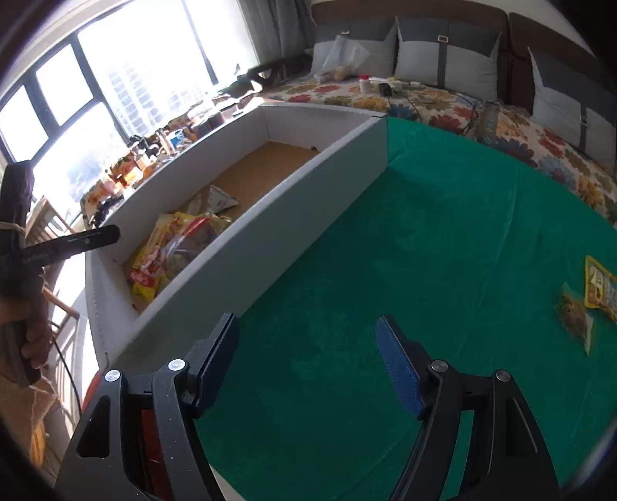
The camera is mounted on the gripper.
Operator: Answer this for the image: the spot at pixel [257, 236] closer to the camera than the spot at pixel [280, 120]?
Robot: Yes.
Operator: From the camera's point of view, is the spot at pixel [183, 247] or the spot at pixel [334, 52] farther away?
Robot: The spot at pixel [334, 52].
Operator: Give me the direct distance from the spot at pixel [320, 62] to the spot at pixel [280, 120]. No need to be exact.
Robot: 114 centimetres.
Operator: Please verify whether the lens is less than 90 centimetres from the spot at pixel [320, 62].
Robot: No.
Operator: what depth is the spot at pixel [223, 248] at
No need to be exact.
Robot: 21 centimetres.
Operator: Please tell me the depth of the spot at pixel [479, 191] as seen from the camera. No need to be exact.
Robot: 30 centimetres.
